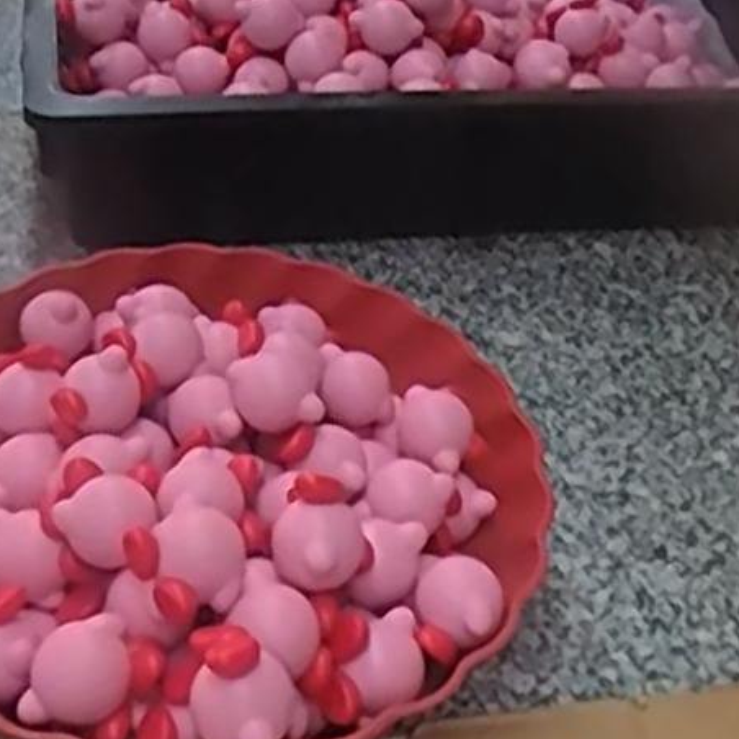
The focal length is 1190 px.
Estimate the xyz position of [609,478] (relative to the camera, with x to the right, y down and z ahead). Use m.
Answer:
(0.100, 0.045, 0.516)

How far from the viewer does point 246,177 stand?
21.82 inches

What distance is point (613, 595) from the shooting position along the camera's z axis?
47.0 cm

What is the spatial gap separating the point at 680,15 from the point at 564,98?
20.4 centimetres

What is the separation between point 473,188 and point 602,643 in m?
0.249

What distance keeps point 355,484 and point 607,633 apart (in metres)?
0.111

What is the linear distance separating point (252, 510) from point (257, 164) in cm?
20.2

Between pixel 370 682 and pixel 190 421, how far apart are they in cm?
11.8

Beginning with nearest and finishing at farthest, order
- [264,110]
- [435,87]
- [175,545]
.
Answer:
1. [175,545]
2. [264,110]
3. [435,87]

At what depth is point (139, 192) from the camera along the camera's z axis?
541mm

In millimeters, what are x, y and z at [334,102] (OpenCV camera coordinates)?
(-16, -123, 540)

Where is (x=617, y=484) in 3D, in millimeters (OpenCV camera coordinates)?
(103, 47, 514)

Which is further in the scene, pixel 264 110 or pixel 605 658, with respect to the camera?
pixel 264 110

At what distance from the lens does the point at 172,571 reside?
0.363 metres

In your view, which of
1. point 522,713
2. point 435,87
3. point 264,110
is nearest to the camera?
point 522,713

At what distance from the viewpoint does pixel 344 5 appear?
61.9 cm

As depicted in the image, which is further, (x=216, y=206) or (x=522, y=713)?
(x=216, y=206)

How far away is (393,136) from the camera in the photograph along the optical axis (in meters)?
0.561

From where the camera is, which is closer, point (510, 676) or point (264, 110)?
point (510, 676)

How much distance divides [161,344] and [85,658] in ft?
0.446

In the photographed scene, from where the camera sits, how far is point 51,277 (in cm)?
48.8

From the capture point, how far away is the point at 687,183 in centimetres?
63.2

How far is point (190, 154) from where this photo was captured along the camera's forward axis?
1.757 ft
